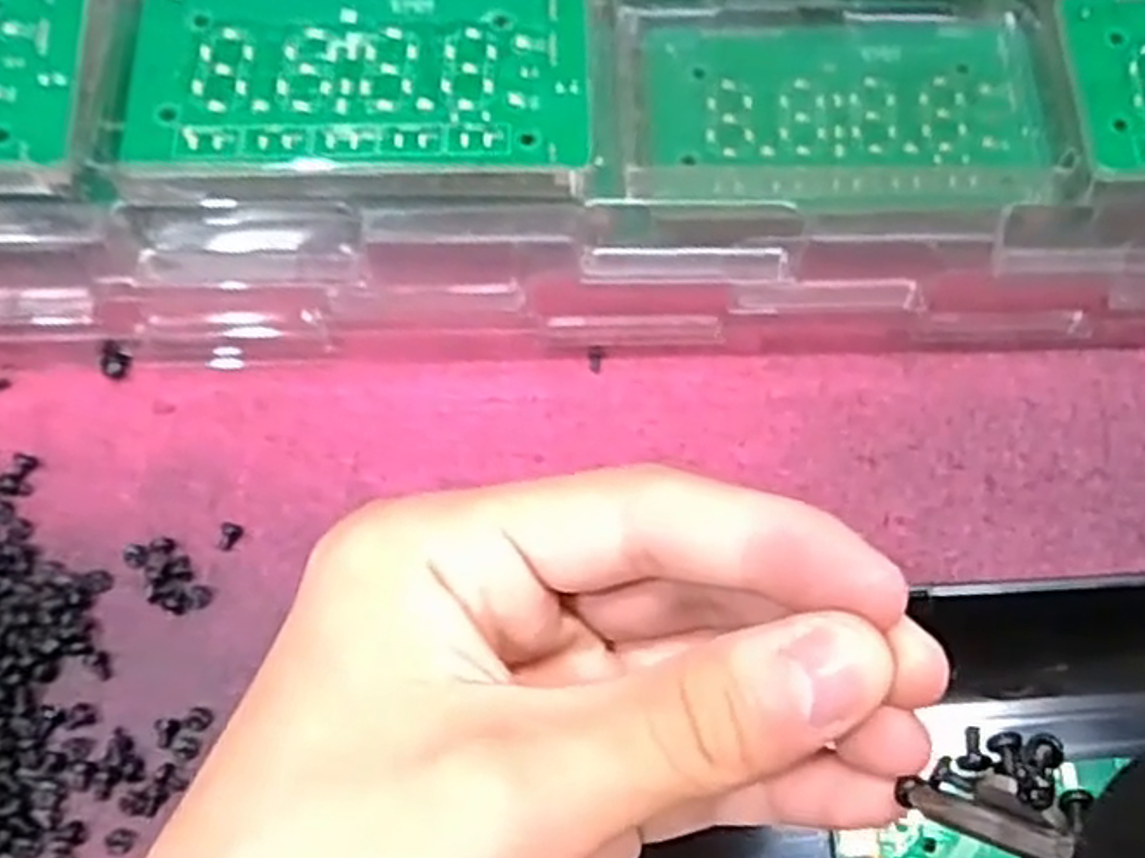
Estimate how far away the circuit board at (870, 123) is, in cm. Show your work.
Edges: (641, 112), (1043, 112)
Physical size ≈ 10.6 cm
Apparent size = 1043 − 641 = 402 px
Focal length ≈ 1140 px
Distance = focal length × physical size ÷ apparent size = 1140 × 10.6 ÷ 402 = 30.1 cm
